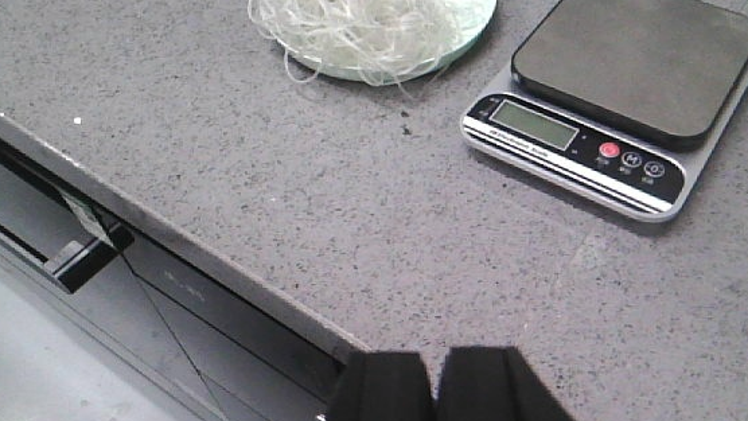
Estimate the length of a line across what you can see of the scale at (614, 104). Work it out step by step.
Physical size ≈ 14.2 cm
Edges: (523, 43), (722, 132)
Size in the image = √((722 - 523)² + (132 - 43)²) = 218 px
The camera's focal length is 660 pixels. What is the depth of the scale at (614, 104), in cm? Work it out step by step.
Distance = focal length × physical size / size in the image = 660 × 14.2 / 218 = 43.0 cm
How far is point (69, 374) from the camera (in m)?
1.247
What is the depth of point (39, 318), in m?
1.320
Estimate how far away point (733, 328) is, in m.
0.362
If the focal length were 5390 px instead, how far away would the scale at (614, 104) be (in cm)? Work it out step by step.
Distance = focal length × physical size / size in the image = 5390 × 14.2 / 218 = 351.1 cm
